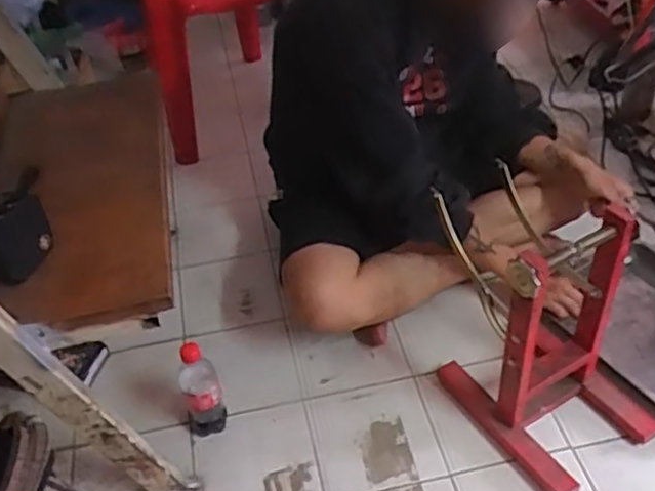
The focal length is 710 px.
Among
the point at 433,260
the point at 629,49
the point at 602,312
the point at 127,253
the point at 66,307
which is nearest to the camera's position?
the point at 66,307

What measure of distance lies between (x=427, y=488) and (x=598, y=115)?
146.1cm

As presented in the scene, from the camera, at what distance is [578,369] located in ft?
4.017

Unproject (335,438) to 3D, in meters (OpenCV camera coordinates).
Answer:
(0.015, 0.343, 1.266)

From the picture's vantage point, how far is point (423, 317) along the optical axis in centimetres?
139.6

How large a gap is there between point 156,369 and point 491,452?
2.310ft

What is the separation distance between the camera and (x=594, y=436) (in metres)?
1.232

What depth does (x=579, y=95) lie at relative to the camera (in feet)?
7.364

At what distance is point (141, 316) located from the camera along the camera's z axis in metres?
0.934

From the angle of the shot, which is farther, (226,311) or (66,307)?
(226,311)

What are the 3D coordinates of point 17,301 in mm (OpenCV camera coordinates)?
(-413, 75, 943)

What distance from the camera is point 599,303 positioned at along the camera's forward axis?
1155 millimetres

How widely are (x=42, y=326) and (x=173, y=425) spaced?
457 millimetres

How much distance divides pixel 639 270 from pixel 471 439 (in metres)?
0.689

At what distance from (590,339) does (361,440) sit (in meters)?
0.426

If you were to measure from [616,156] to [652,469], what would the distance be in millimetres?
1045

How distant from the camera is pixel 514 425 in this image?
1183mm

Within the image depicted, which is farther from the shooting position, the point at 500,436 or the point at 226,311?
the point at 226,311

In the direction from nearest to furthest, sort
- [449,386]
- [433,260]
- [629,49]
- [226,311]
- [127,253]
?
[127,253], [449,386], [433,260], [226,311], [629,49]

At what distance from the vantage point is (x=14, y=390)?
1446 millimetres

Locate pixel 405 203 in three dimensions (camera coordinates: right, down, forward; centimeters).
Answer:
(14.6, -7.9, 134.0)

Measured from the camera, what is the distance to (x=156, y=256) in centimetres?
102.6

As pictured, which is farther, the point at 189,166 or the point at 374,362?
the point at 189,166
